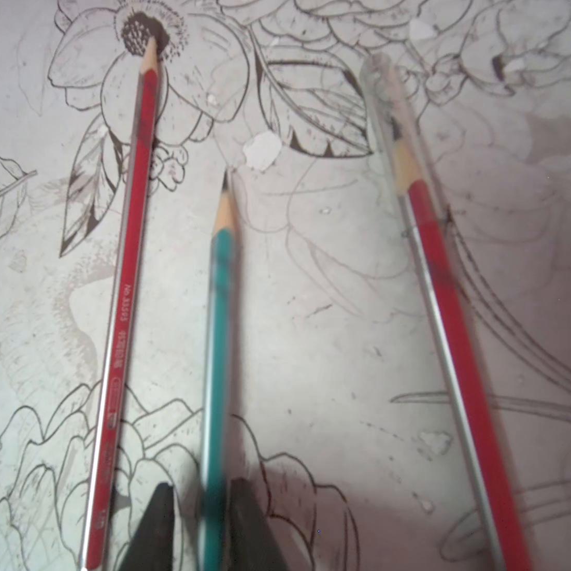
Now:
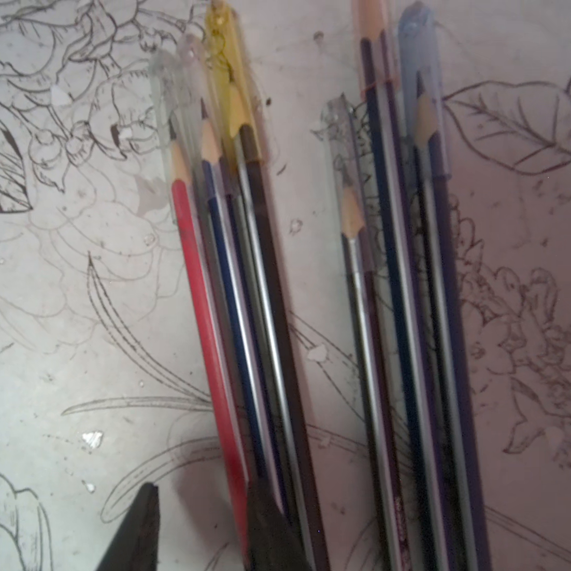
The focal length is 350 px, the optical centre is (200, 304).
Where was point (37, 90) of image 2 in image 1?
[391, 26]
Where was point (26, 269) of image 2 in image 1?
[358, 221]
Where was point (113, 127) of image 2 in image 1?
[496, 59]
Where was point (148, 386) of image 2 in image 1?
[531, 386]
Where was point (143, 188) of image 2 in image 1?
[538, 129]
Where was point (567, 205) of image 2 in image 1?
out of view
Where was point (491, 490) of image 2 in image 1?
out of view
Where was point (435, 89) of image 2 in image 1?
out of view
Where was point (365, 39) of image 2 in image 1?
out of view
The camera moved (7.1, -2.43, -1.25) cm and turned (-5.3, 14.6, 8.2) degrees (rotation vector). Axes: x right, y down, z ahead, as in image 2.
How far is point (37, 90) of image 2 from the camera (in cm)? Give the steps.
Match in image 1: (391, 26)
Lens distortion: small, but non-square pixels can throw off triangulation
Estimated depth ~ 11.5 cm
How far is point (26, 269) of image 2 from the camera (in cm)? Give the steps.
Match in image 1: (358, 221)
Lens distortion: small
With the camera's turn undone = (358, 221) rotated by (5.3, -14.6, -8.2) degrees = (248, 179)
Shift in x = 248 - 26 = 222 px
Pixels from centre = 248 - 200 = 48 px
Depth = (focal length * move right - pixels from centre * move ahead) / shift = (350 * 7.1 - 48 * (-1.25)) / 222 = (2485 - (-60)) / 222 = 2545 / 222 = 11.5 cm
